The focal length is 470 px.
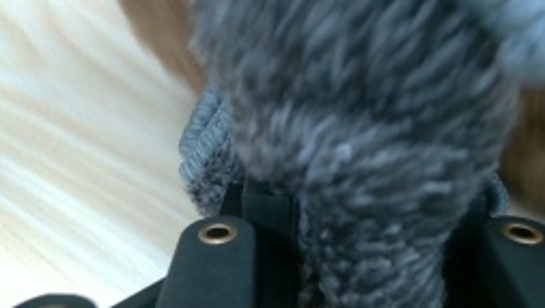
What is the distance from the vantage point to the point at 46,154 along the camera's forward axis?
0.176 m

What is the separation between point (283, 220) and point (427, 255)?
2.3 cm

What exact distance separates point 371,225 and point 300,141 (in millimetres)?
16

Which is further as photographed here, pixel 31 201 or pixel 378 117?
pixel 31 201

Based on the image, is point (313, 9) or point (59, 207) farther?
point (59, 207)

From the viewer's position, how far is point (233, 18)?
67 millimetres

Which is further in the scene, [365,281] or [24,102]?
[24,102]

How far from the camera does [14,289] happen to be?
0.159 m

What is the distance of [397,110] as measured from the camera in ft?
0.206

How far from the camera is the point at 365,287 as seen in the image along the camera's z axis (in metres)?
0.072

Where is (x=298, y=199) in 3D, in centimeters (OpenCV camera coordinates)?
(0.4, 0.7, 7.4)

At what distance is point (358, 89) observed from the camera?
0.208 feet

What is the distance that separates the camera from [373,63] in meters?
0.061

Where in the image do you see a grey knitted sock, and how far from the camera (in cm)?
[362, 76], 6.2 cm

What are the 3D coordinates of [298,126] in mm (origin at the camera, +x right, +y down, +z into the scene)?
(4, -4, 69)

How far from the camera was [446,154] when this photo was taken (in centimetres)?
6.5

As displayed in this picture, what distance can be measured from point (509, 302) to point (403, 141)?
0.082 feet
